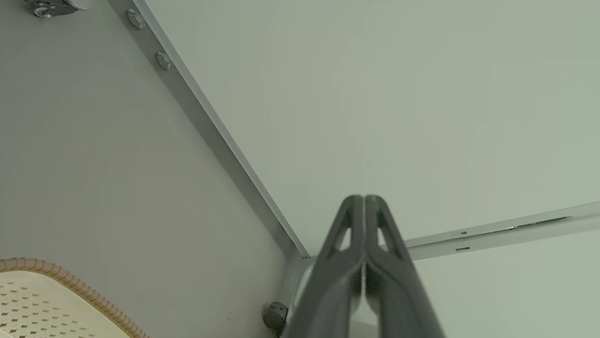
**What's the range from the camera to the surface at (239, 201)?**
85.7 centimeters.

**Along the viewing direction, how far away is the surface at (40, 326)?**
37.9 centimeters.

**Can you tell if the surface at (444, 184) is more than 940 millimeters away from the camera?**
No.

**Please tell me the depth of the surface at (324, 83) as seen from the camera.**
65.6 centimeters.

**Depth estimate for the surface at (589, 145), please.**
60.2 centimeters.

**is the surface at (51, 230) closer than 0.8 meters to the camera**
Yes.

